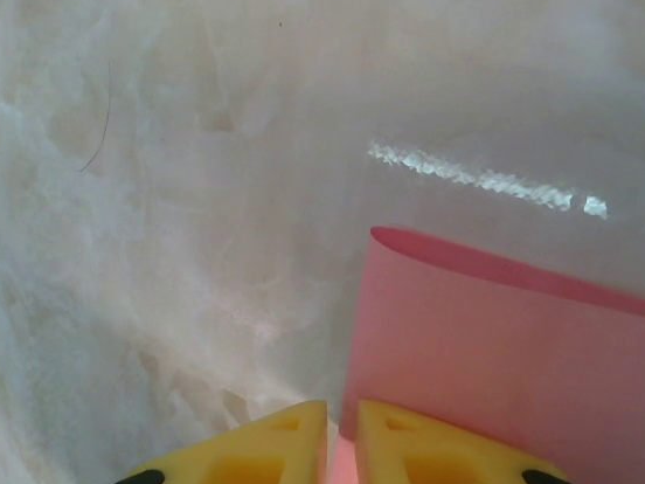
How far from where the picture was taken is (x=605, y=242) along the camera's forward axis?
0.063 meters

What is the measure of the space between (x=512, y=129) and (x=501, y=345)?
3.4cm

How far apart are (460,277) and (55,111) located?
138 millimetres

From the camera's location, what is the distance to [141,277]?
0.132 m

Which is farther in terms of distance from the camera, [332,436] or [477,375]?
[332,436]

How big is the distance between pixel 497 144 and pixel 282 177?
0.044 meters

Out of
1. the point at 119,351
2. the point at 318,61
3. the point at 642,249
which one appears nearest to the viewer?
the point at 642,249

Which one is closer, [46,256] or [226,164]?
[226,164]

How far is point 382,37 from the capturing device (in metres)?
0.079

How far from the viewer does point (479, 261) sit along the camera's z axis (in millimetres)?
74

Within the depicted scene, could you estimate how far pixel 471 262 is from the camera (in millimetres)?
74

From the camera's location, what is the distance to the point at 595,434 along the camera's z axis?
0.218ft

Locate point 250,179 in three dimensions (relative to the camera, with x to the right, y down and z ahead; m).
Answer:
(-0.016, -0.014, 0.102)

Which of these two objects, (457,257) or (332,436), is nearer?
(457,257)

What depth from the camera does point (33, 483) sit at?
0.206 meters

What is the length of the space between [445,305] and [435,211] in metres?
0.016

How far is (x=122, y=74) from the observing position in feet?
0.408

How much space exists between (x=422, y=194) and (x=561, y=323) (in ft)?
0.098

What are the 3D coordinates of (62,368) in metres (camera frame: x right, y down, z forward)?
(-0.096, 0.047, 0.171)

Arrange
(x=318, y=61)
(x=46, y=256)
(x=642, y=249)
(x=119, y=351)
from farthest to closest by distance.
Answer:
(x=46, y=256) > (x=119, y=351) > (x=318, y=61) > (x=642, y=249)

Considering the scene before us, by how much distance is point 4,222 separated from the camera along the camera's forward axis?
0.604ft

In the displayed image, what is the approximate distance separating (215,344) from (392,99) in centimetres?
7.4

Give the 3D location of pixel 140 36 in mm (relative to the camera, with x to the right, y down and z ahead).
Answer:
(-46, -52, 118)
